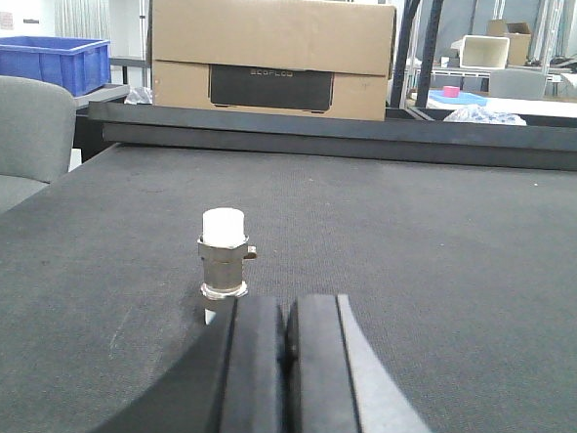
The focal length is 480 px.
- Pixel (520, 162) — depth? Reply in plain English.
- Pixel (520, 162) has a depth from the camera of 0.986 metres.
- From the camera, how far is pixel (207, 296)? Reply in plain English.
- The distance from the camera to pixel (207, 296) comes out to 0.381 metres.
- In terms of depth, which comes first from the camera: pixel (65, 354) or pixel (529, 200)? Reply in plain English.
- Of pixel (65, 354) and pixel (529, 200), the one in front from the camera's view is pixel (65, 354).
